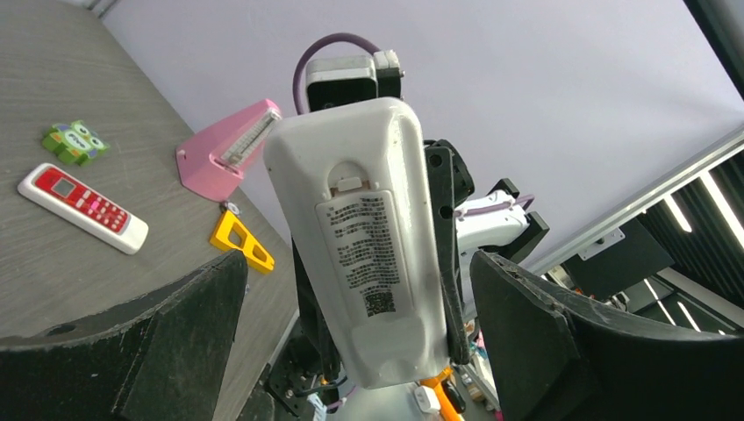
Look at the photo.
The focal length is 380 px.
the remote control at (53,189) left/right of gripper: Left.
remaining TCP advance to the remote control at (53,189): 20.5 centimeters.
